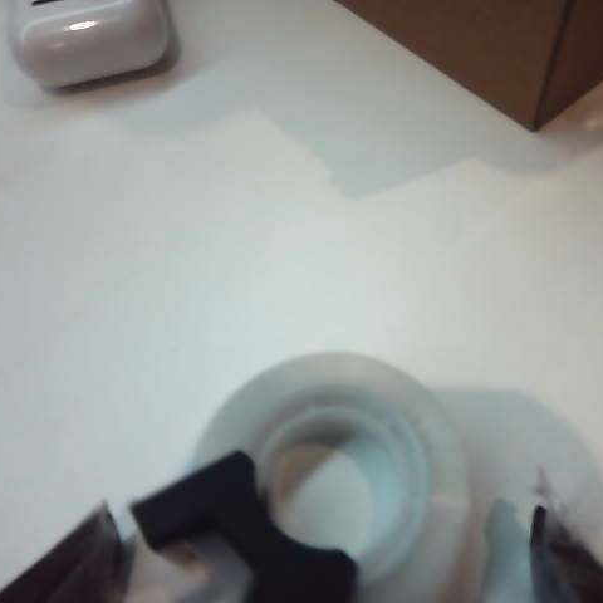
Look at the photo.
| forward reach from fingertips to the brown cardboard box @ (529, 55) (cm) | 9.0 |
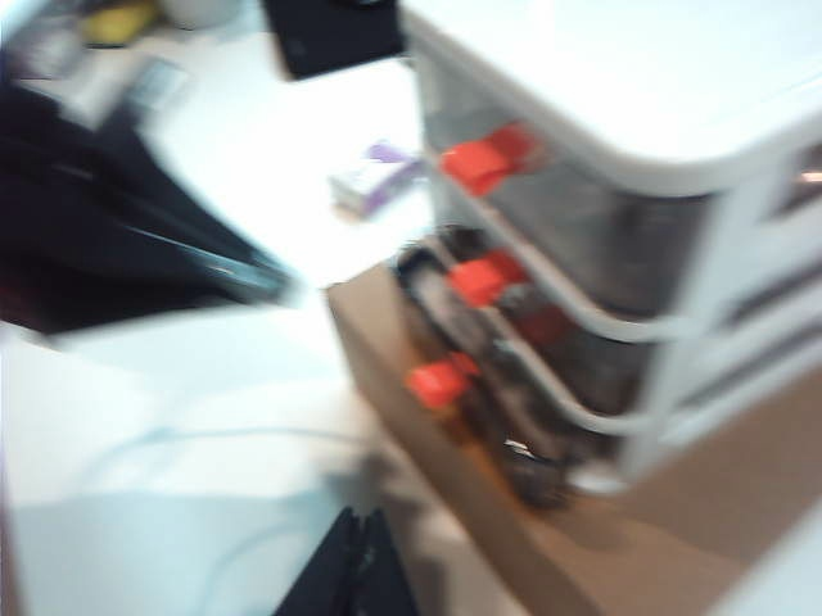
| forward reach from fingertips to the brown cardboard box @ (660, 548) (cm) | 7.8 |
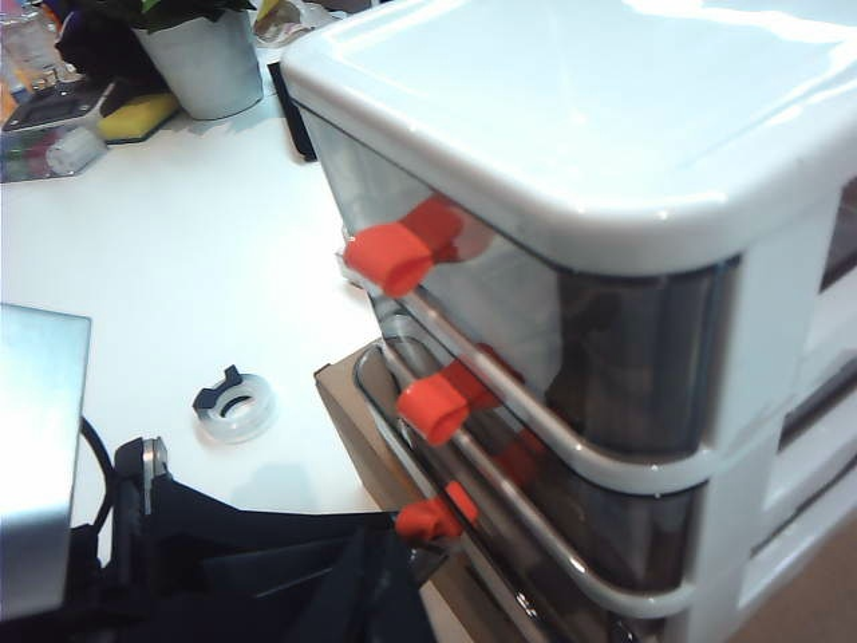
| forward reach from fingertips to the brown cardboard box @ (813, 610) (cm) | 4.7 |
